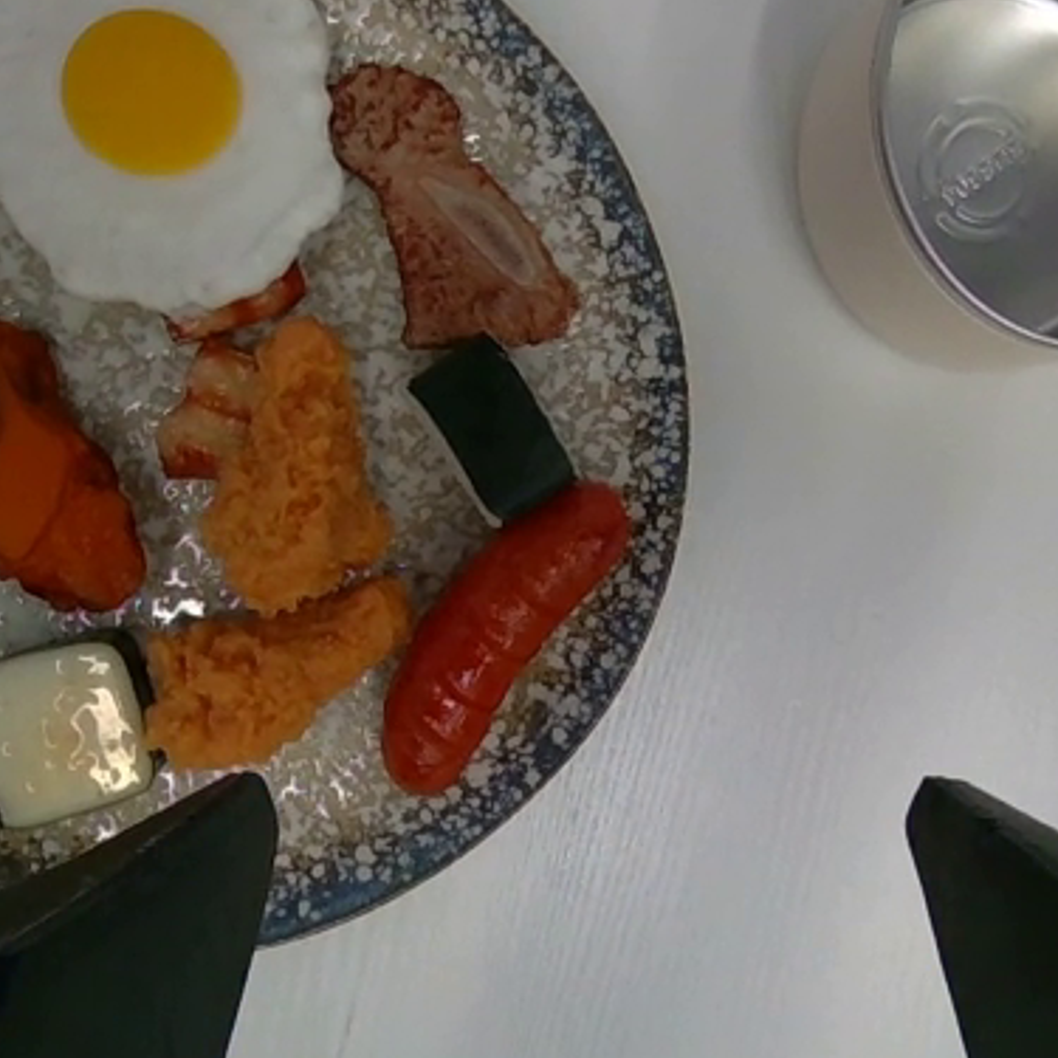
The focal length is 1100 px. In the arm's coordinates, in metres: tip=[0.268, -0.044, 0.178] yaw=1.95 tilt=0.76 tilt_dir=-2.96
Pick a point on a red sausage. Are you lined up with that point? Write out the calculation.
Red sausage: pixel (503, 636)
Where the gripper would land, going straight down: (504, 672)
Error right in the image ≈ -0.002 m
Error up in the image ≈ 0.009 m
Image right, in the arm's axes = (cos(yaw), sin(yaw)) = (cos(1.95), sin(1.95)) = (-0.370, 0.929)
Image up, in the arm's axes = (-sin(yaw), cos(yaw)) = (-0.929, -0.370)
Move = error right * image right + error up * image up = -0.002 * (-0.370, 0.929) + 0.009 * (-0.929, -0.370) = (-0.008, -0.005) m
Goal = tip + move = (0.268, -0.044) + (-0.008, -0.005) = (0.260, -0.049) m
Length of the move = sqrt((-0.008)^2 + (-0.005)^2) = 0.009 m
Lined up (within 0.02 m)? 0.009 < 0.02, so yes
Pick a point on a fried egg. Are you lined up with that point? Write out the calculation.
Fried egg: pixel (145, 105)
Where the gripper would land, going straight down: (504, 672)
Error right in the image ≈ -0.084 m
Error up in the image ≈ 0.132 m
Image right, in the arm's axes = (cos(yaw), sin(yaw)) = (cos(1.95), sin(1.95)) = (-0.370, 0.929)
Image up, in the arm's axes = (-sin(yaw), cos(yaw)) = (-0.929, -0.370)
Move = error right * image right + error up * image up = -0.084 * (-0.370, 0.929) + 0.132 * (-0.929, -0.370) = (-0.092, -0.127) m
Goal = tip + move = (0.268, -0.044) + (-0.092, -0.127) = (0.176, -0.171) m
Length of the move = sqrt((-0.092)^2 + (-0.127)^2) = 0.157 m
Lined up (within 0.02 m)? 0.157 >= 0.02, so no
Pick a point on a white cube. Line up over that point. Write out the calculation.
White cube: pixel (49, 729)
Where the gripper would land, going straight down: (504, 672)
Error right in the image ≈ -0.111 m
Error up in the image ≈ -0.013 m
Image right, in the arm's axes = (cos(yaw), sin(yaw)) = (cos(1.95), sin(1.95)) = (-0.370, 0.929)
Image up, in the arm's axes = (-sin(yaw), cos(yaw)) = (-0.929, -0.370)
Move = error right * image right + error up * image up = -0.111 * (-0.370, 0.929) + (-0.013) * (-0.929, -0.370) = (0.053, -0.098) m
Goal = tip + move = (0.268, -0.044) + (0.053, -0.098) = (0.321, -0.142) m
Length of the move = sqrt(0.053^2 + (-0.098)^2) = 0.111 m
Lined up before the move (within 0.02 m)? 0.111 >= 0.02, so no
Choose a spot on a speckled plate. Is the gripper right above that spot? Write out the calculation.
Speckled plate: pixel (639, 402)
Where the gripper would land, going straight down: (504, 672)
Error right in the image ≈ 0.037 m
Error up in the image ≈ 0.070 m
Image right, in the arm's axes = (cos(yaw), sin(yaw)) = (cos(1.95), sin(1.95)) = (-0.370, 0.929)
Image up, in the arm's axes = (-sin(yaw), cos(yaw)) = (-0.929, -0.370)
Move = error right * image right + error up * image up = 0.037 * (-0.370, 0.929) + 0.070 * (-0.929, -0.370) = (-0.079, 0.008) m
Goal = tip + move = (0.268, -0.044) + (-0.079, 0.008) = (0.189, -0.036) m
Length of the move = sqrt((-0.079)^2 + 0.008^2) = 0.079 m
Lined up (within 0.02 m)? 0.079 >= 0.02, so no
